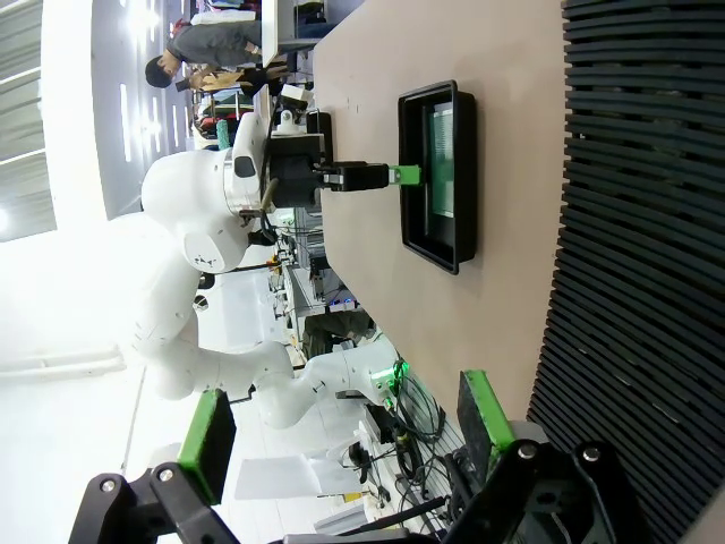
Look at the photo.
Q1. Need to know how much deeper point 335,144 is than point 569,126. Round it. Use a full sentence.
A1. The range offset of point 335,144 beyond point 569,126 is 64 centimetres.

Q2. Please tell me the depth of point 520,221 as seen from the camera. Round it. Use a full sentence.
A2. From the lens, point 520,221 is about 34 centimetres away.

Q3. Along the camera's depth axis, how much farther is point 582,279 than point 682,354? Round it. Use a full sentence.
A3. Taking point 682,354 as the reference, point 582,279 is farther away by 8 centimetres.

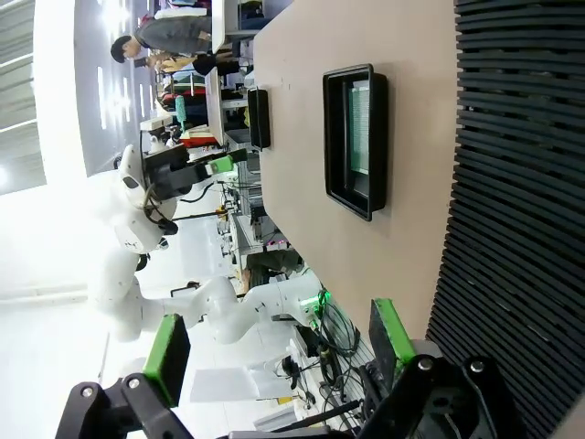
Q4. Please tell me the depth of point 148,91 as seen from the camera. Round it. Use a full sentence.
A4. From the lens, point 148,91 is about 607 centimetres away.

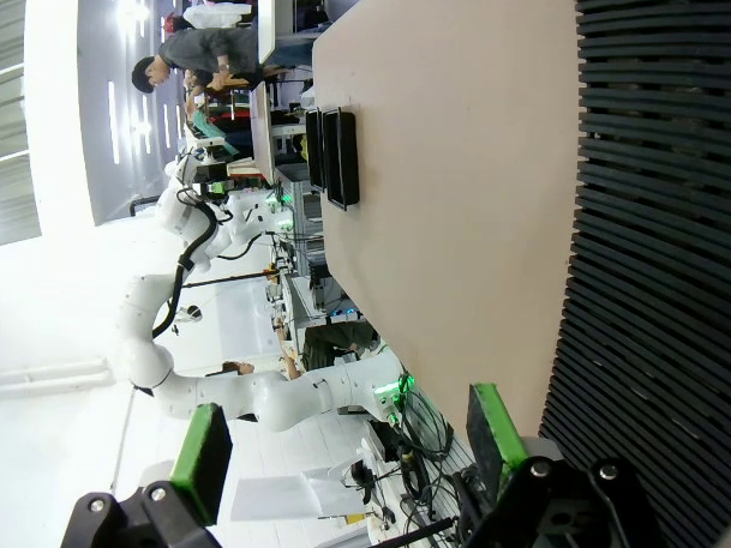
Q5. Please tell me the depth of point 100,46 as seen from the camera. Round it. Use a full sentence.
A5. From the lens, point 100,46 is about 363 centimetres away.

